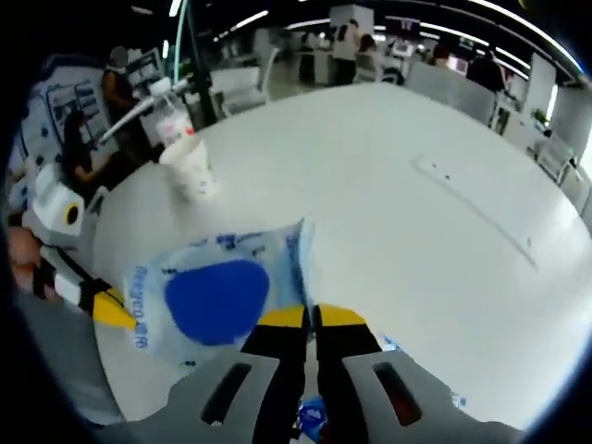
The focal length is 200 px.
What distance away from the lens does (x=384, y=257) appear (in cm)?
18.5

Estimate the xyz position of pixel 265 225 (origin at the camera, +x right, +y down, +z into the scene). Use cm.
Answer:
(-4.6, 1.0, 22.1)

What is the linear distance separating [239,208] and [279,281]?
0.12 meters

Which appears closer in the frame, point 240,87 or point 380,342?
point 380,342

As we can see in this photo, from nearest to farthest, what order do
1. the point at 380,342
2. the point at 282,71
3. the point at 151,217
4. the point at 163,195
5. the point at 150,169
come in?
the point at 380,342, the point at 151,217, the point at 163,195, the point at 150,169, the point at 282,71

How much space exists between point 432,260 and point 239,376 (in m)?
0.20

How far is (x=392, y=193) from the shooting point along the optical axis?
0.24 metres

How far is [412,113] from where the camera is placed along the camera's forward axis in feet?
1.48

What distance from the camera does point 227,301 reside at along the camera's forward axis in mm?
153

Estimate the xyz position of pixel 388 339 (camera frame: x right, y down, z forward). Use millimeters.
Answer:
(71, 104, 133)

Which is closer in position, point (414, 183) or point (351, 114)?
point (414, 183)

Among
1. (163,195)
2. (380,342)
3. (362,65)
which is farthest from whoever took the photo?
(362,65)

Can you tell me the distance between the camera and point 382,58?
6.183 feet

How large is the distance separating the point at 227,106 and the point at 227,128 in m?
1.10

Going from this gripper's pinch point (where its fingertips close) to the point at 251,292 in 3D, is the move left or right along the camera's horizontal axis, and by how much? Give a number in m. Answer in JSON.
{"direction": "left", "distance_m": 0.059}

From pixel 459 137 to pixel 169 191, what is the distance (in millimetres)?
664

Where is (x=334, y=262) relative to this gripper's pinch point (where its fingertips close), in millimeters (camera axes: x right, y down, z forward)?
(17, -11, 59)

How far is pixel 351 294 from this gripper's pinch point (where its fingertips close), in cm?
5.0

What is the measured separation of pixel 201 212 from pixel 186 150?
0.09m

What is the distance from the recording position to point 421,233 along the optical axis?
0.20 meters

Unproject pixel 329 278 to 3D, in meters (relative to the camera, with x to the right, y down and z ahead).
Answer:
(0.022, 0.058, 0.176)

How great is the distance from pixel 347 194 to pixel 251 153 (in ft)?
0.63

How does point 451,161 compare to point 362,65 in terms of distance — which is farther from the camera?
point 362,65

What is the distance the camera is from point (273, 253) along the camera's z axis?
0.18 meters

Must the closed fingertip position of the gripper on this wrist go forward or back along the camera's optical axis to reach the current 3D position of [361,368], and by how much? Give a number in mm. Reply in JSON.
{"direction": "back", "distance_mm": 77}

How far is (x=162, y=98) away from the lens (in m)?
0.18

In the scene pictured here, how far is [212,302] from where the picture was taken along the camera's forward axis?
151 mm
